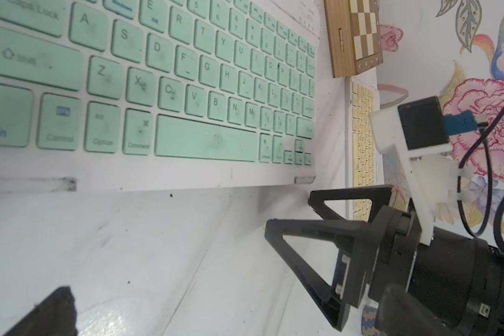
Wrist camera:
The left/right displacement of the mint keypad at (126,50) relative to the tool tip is 1.9 inches to the left.
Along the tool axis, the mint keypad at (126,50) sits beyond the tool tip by 3.1 inches.
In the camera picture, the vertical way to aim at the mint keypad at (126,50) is up.
